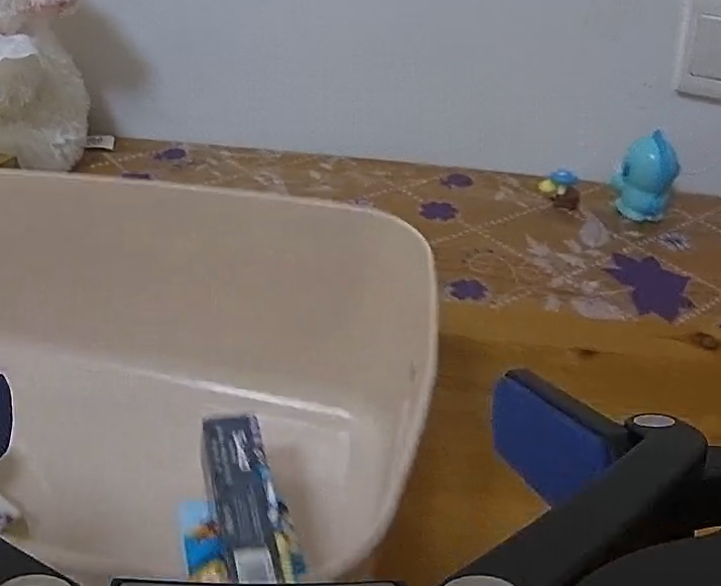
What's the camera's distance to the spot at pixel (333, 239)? 34.3 cm
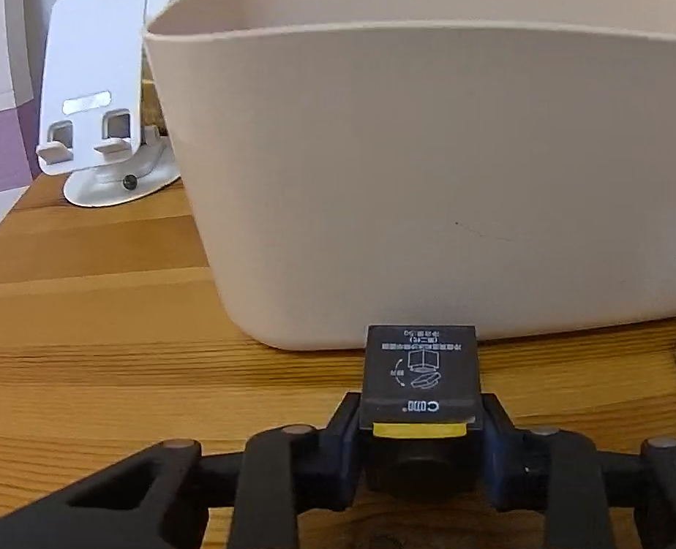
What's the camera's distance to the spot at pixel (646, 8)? 27.6 cm
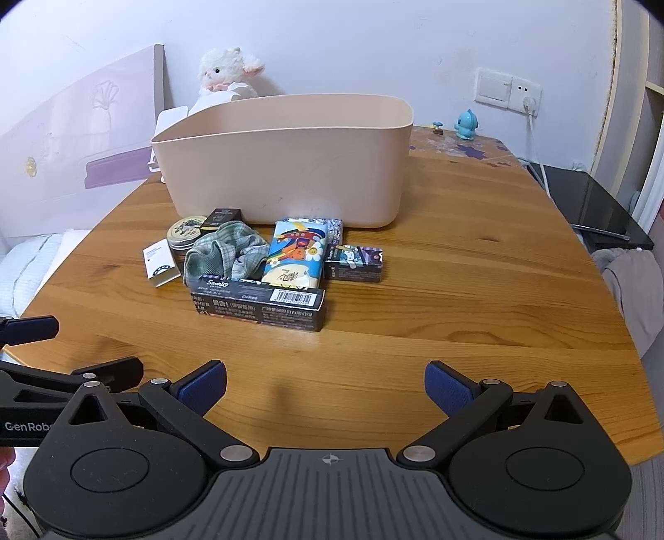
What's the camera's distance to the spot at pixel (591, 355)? 20.2 cm
